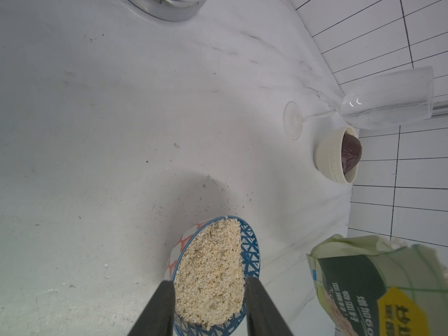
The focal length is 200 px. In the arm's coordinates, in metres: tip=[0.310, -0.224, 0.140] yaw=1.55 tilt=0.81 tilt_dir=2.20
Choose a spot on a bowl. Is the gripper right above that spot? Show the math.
Bowl: at (250, 247)
Where the gripper would land: (117, 229)
Gap right in the picture ≈ 0.133 m
Gap up in the picture ≈ -0.032 m
Picture right, in the arm's axes = (cos(yaw), sin(yaw)) = (cos(1.55), sin(1.55)) = (0.021, 1.000)
Picture up, in the arm's axes = (-sin(yaw), cos(yaw)) = (-1.000, 0.021)
Move = gap right * picture right + gap up * picture up = 0.133 * (0.021, 1.000) + (-0.032) * (-1.000, 0.021) = (0.035, 0.132) m
Goal = tip + move = (0.310, -0.224) + (0.035, 0.132) = (0.345, -0.092) m
Length of the move = sqrt(0.035^2 + 0.132^2) = 0.137 m
Lined up (within 0.02 m)? 0.137 >= 0.02, so no
